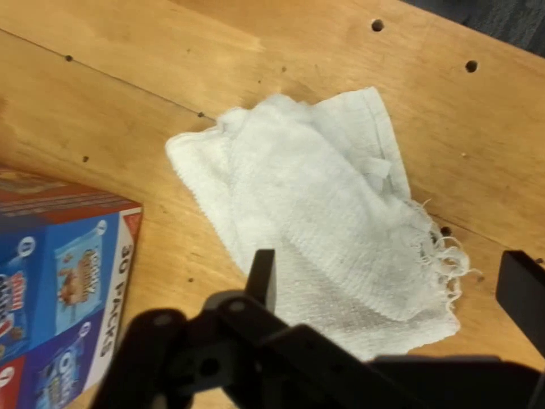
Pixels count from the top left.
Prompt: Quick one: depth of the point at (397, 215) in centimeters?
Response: Roughly 30.5 centimeters from the viewpoint.

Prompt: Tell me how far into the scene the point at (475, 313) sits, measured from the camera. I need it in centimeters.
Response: Roughly 33.7 centimeters.

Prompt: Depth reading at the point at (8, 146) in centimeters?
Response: Maybe 40.5 centimeters.

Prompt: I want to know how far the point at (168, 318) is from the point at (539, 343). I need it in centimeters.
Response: Best guess: 11.4 centimeters.

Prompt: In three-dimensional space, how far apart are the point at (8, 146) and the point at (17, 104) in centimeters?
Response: approx 3.9 centimeters

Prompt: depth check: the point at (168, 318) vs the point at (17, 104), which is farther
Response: The point at (17, 104), it's more distant.

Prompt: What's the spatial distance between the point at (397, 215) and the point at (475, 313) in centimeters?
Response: roughly 11.9 centimeters

